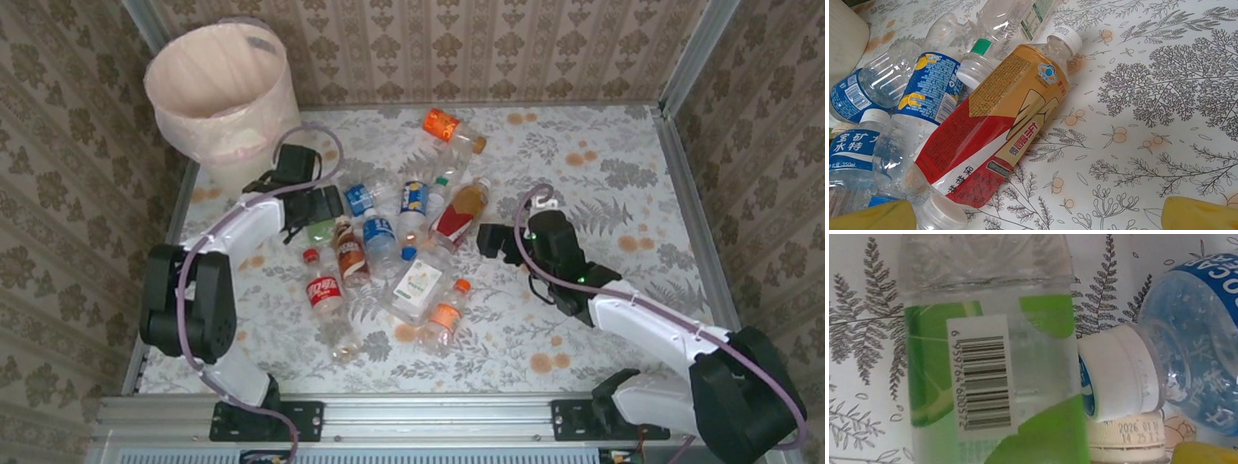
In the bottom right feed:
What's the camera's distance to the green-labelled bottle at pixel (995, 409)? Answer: 4.3 inches
